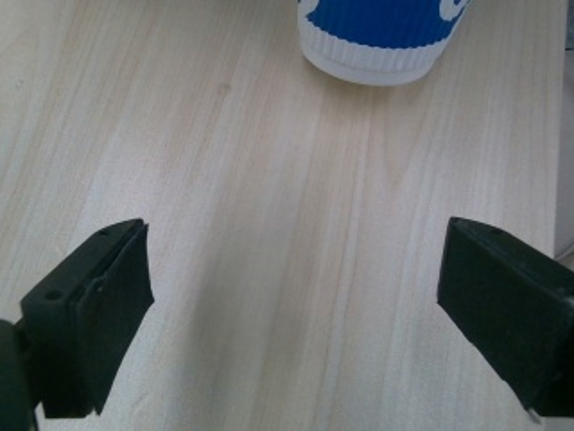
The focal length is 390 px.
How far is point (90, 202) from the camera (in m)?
0.152
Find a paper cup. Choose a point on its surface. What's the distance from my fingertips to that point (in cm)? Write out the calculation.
Where the fingertips would meet: pixel (290, 241), depth ~ 11.4 cm
Paper cup: pixel (373, 40), depth ~ 13.5 cm
Ahead = object depth - fingertip depth = 13.5 - 11.4 = 2.1 cm
Right of the fingertips ~ 3.1 cm
Down from the fingertips ~ -6.9 cm
Total distance = sqrt(ahead**2 + right**2 + down**2) = sqrt(2.1**2 + 3.1**2 + (-6.9)**2) = 7.9 cm
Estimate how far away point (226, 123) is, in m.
0.163
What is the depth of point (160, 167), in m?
0.157
